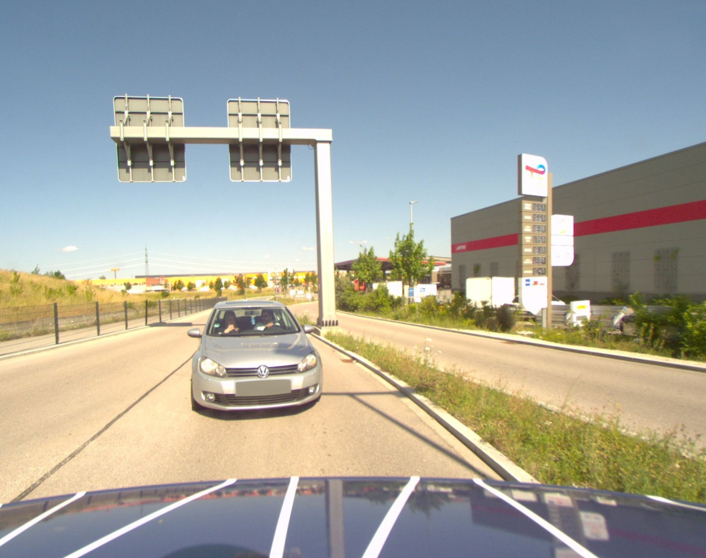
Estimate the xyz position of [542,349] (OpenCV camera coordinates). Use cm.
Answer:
(492, 193, 1045)

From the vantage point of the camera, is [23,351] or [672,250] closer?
[23,351]

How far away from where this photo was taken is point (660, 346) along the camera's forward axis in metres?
11.2

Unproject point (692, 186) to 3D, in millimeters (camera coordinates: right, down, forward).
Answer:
(18208, -4963, 23441)

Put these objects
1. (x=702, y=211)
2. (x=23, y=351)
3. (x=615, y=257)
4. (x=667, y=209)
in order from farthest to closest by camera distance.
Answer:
(x=615, y=257) → (x=667, y=209) → (x=702, y=211) → (x=23, y=351)

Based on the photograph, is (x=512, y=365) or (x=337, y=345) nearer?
(x=512, y=365)

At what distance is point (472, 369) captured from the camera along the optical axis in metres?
8.11

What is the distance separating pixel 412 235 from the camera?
22.4m

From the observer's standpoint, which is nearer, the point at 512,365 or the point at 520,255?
the point at 512,365

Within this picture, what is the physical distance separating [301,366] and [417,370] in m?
3.38

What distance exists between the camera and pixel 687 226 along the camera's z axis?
23577 mm

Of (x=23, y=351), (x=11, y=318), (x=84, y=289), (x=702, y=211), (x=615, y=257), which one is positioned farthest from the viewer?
(x=84, y=289)

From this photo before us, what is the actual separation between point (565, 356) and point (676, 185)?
20487mm

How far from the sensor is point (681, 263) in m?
23.8

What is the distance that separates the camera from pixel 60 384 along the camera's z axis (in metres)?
6.00

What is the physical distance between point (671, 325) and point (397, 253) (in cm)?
1297

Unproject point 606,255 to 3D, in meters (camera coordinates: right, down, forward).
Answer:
(16.74, -1.47, 27.67)

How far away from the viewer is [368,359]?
27.2 ft

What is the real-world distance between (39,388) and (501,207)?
123ft

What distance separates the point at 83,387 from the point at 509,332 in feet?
42.9

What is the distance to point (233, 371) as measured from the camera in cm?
407

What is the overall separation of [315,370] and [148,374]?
4.73 metres

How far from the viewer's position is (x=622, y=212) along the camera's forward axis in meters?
26.8
